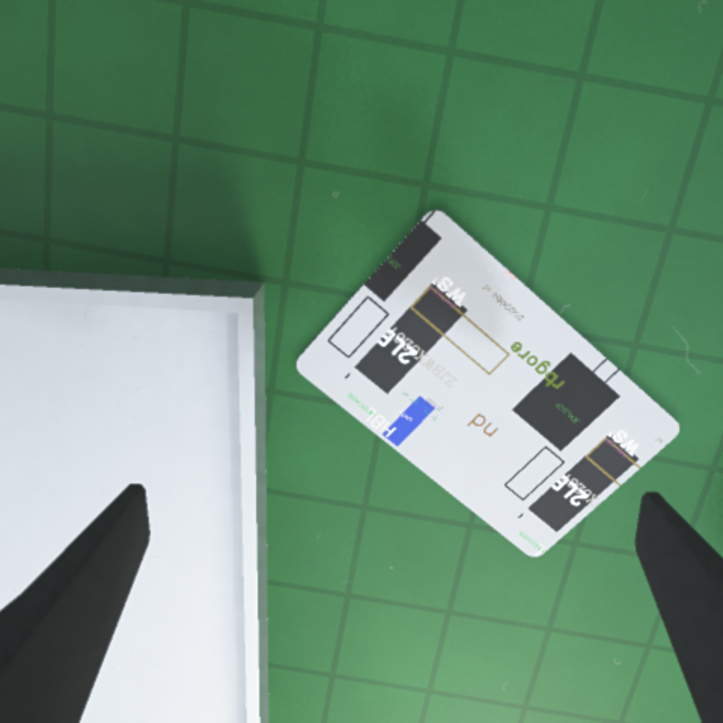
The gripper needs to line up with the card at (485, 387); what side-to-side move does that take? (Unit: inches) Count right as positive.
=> 0.9
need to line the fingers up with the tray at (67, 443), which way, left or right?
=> left
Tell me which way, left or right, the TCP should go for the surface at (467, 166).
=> right
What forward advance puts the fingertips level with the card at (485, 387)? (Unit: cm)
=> 5.9
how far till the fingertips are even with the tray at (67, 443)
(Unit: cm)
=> 6.0
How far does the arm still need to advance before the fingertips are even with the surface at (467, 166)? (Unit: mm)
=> 61
